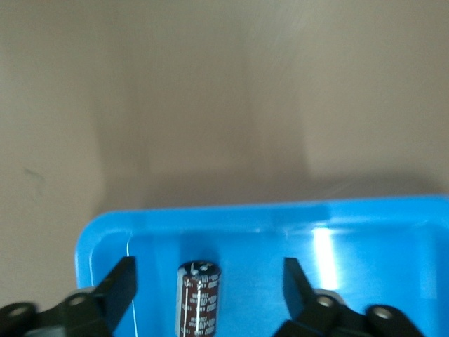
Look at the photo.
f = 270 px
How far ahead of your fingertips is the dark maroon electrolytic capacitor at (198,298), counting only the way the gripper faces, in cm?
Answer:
1.7
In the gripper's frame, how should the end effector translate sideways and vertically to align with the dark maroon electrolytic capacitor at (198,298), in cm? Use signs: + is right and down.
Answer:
(-0.9, 2.5)
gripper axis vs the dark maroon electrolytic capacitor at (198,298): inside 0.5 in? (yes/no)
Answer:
No
